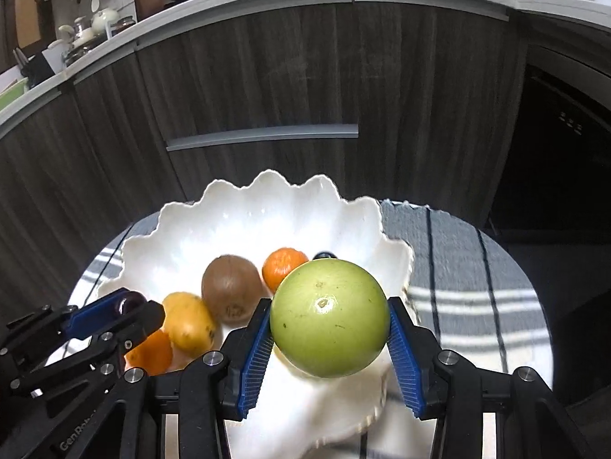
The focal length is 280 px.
the depth move for the white scalloped bowl located at (301, 413) to reach the green fruit located at (328, 312), relative to the camera, is closer
Since the kiwi won't move, the green fruit located at (328, 312) must go to the left in the image to meet it.
Sliding the white scalloped bowl located at (301, 413) over to the green fruit located at (328, 312) would move it in the image in this vertical direction: up.
In image terms, the vertical direction the white scalloped bowl located at (301, 413) must move to reach the kiwi is up.
Judged by distance to the camera, the kiwi versus the green fruit located at (328, 312) is farther.
